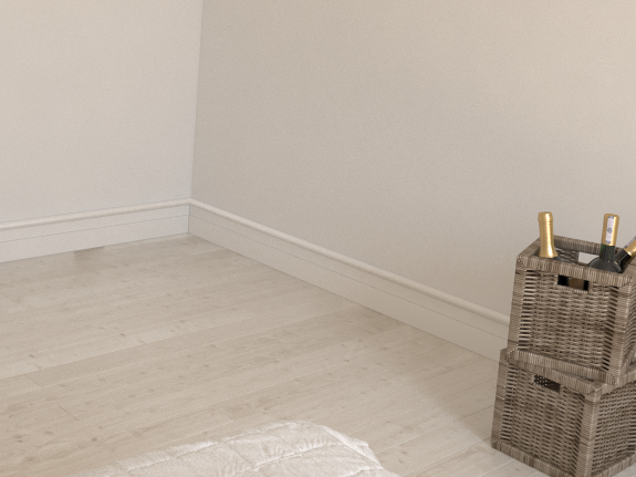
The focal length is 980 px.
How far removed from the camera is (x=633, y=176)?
2828 mm

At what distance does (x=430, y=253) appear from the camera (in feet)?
11.2

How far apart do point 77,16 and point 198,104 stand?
0.72 metres

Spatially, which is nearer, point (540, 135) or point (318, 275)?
point (540, 135)

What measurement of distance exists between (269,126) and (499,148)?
1102mm

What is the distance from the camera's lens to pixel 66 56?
3.72 meters

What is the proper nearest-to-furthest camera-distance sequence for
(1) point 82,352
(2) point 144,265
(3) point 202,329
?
(1) point 82,352
(3) point 202,329
(2) point 144,265

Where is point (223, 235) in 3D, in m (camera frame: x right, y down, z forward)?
(-0.40, -0.02, 4.18)

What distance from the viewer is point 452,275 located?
335 centimetres

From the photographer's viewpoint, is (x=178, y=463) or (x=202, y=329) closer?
(x=178, y=463)

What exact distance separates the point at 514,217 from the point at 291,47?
1.16 metres

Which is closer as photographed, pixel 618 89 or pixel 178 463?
pixel 178 463

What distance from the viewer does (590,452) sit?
2.48 m

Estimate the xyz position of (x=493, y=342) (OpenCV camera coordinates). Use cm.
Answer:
(56, 33, 325)

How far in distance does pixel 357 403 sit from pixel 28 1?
1921 millimetres

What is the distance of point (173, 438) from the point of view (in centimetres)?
256

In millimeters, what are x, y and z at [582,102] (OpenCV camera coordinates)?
(781, -403, 2901)

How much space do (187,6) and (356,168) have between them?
1.11 m

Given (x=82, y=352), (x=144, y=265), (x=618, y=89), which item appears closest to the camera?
(x=618, y=89)

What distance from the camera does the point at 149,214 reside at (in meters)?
4.19

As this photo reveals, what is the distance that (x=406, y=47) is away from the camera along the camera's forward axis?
11.0 ft

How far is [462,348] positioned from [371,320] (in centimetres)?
35

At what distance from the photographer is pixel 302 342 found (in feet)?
10.7
